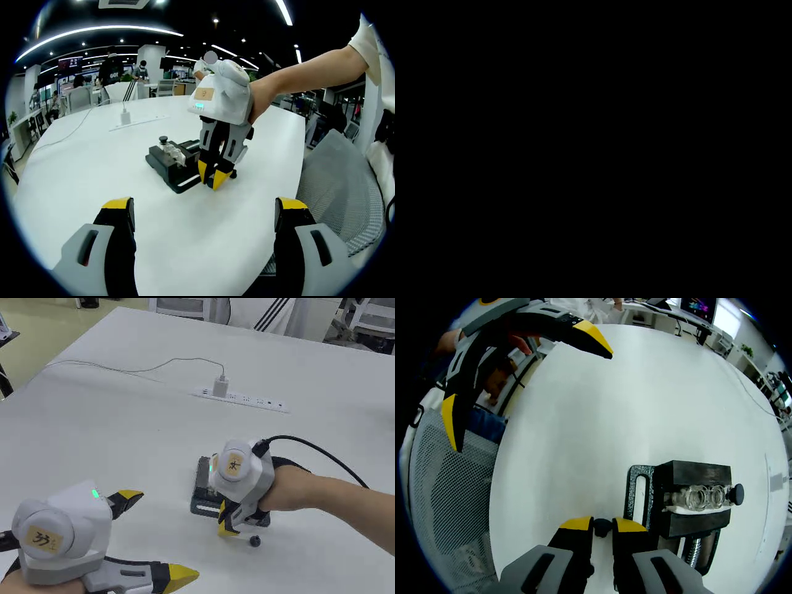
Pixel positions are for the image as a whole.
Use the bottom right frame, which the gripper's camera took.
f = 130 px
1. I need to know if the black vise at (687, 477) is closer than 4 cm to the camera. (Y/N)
N
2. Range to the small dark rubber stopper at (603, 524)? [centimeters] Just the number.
11.1
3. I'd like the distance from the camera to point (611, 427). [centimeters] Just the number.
15.0
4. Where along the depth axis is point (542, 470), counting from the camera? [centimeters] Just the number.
13.8
